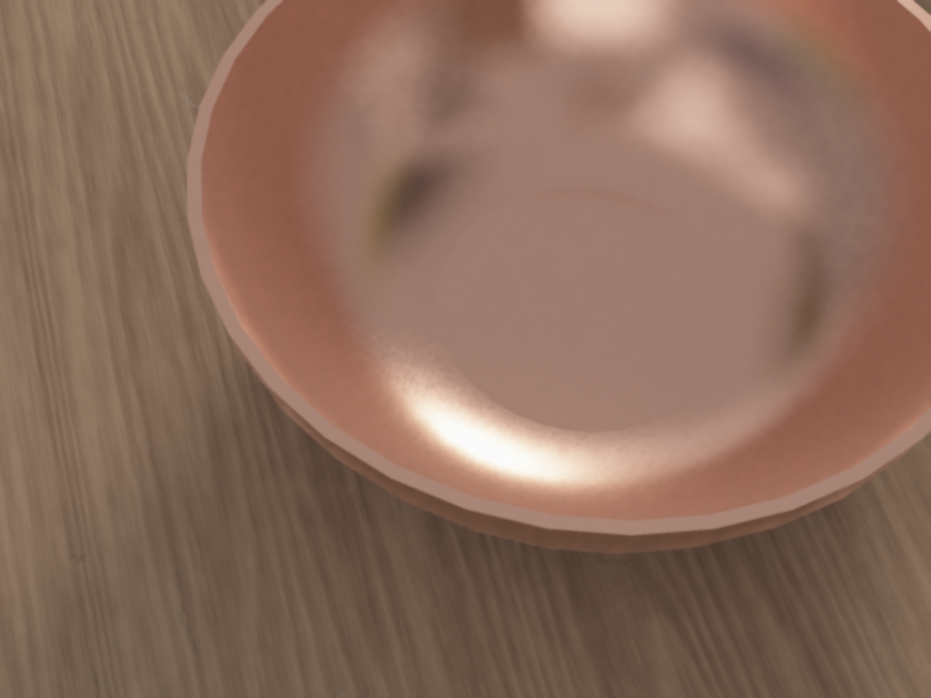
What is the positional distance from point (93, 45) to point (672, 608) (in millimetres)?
221

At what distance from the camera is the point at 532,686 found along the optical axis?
354mm

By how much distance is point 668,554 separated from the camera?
37.2 centimetres

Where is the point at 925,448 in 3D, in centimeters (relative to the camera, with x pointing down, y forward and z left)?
(2.3, 38.9, -10.7)

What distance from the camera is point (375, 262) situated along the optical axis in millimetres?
406

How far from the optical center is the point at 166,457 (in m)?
0.384

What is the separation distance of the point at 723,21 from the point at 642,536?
6.42 inches

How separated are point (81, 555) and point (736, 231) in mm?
176

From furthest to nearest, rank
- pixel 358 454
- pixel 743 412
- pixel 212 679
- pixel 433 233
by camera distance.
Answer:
pixel 433 233
pixel 743 412
pixel 212 679
pixel 358 454

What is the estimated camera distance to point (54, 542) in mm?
371

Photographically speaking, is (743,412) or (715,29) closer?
(743,412)

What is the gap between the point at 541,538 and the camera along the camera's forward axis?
1.046ft

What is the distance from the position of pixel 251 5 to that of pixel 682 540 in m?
0.221

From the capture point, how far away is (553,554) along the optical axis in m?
0.372

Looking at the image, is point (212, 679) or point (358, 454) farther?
point (212, 679)

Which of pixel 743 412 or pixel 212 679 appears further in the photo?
pixel 743 412

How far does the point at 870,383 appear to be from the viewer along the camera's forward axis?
0.373 metres

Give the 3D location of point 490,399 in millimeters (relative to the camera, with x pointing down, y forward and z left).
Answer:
(12, 389, -6)

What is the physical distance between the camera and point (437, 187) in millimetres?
421

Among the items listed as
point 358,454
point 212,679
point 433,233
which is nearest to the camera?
point 358,454

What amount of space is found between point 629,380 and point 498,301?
0.038 meters

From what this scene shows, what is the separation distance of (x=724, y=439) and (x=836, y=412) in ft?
0.086

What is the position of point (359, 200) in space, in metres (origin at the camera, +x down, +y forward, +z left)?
(-0.036, 0.409, 0.026)
